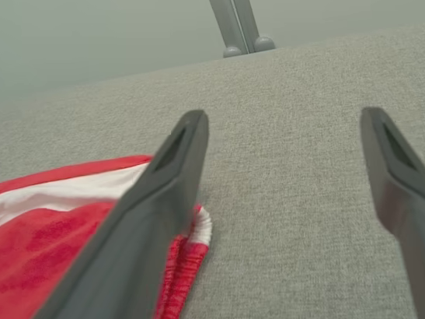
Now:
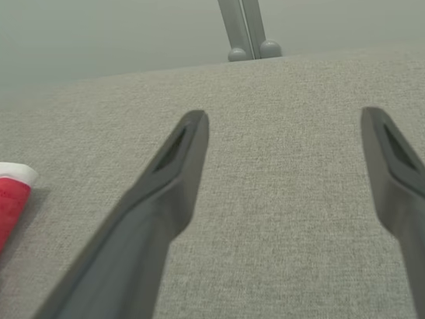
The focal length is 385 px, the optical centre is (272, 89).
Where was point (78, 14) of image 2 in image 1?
[74, 24]
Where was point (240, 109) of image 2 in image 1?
[233, 100]
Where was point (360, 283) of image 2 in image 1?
[350, 248]
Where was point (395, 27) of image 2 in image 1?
[385, 15]
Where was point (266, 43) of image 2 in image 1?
[259, 39]
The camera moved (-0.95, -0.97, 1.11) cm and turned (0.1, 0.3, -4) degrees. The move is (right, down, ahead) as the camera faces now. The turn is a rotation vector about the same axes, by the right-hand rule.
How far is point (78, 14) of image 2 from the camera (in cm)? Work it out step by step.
Same point in image 1: (74, 24)
Lens distortion: small
With the camera's turn undone = (74, 24) rotated by (-0.1, -0.3, 4) degrees = (77, 11)
Shift in y = 11 − 14 = -3 px, too small to triangulate
Depth ≈ 75.5 cm
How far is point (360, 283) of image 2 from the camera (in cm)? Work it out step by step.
Same point in image 1: (350, 248)
Lens distortion: small
With the camera's turn undone = (350, 248) rotated by (-0.1, -0.3, 4) degrees = (337, 254)
Shift in y = 254 − 283 = -29 px
Pixels from centre = 254 − 89 = 165 px
Depth = (focal length × move down − pixels from centre × move ahead) / shift = (385 × (-0.97) − 165 × 1.11) / (-29) = (-373.45 − 183.15) / (-29) = -556.6 / (-29) = 19.2 cm
